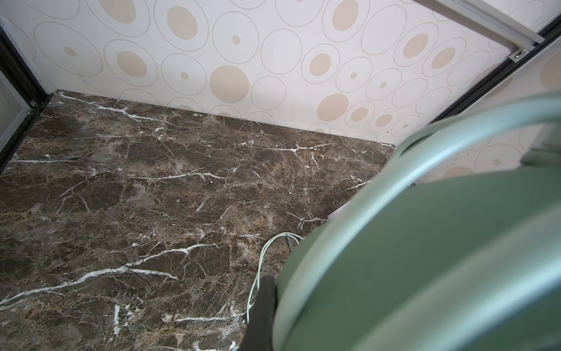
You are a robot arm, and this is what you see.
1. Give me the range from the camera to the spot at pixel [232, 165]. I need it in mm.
521
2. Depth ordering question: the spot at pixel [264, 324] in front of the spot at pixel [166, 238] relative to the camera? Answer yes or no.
Yes
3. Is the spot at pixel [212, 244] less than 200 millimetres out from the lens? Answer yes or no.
No
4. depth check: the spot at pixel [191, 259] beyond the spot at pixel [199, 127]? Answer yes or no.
No
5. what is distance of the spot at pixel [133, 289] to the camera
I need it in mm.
332
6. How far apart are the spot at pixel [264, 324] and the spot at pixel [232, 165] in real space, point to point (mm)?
477
